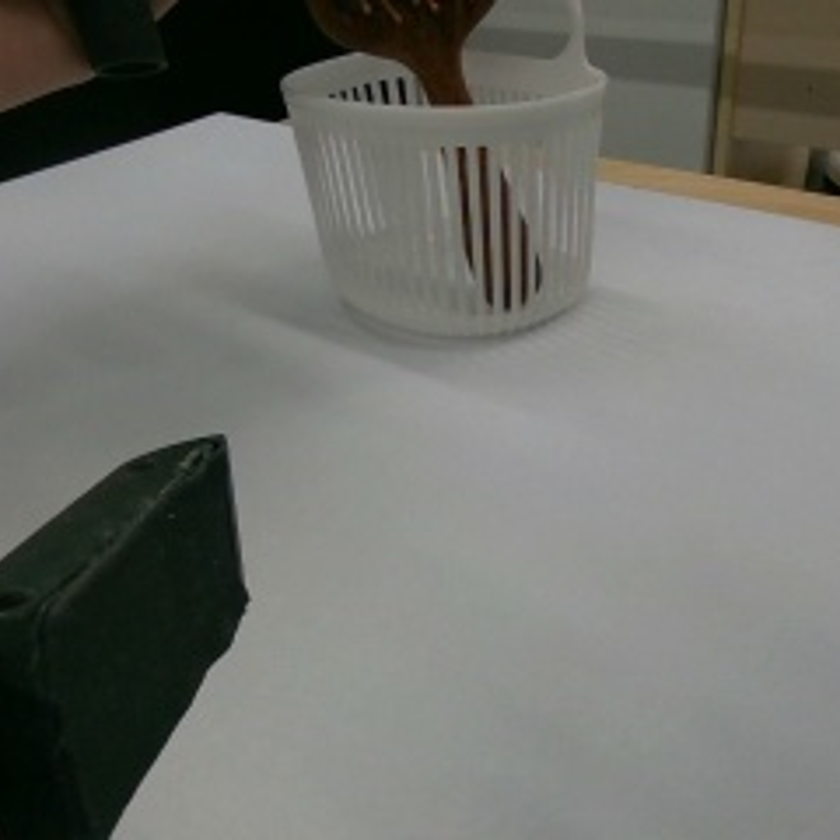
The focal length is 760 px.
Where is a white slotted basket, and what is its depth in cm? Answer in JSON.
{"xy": [453, 187], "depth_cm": 28.0}
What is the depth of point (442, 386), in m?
0.297
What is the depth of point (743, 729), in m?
0.174
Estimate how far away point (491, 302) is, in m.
0.311
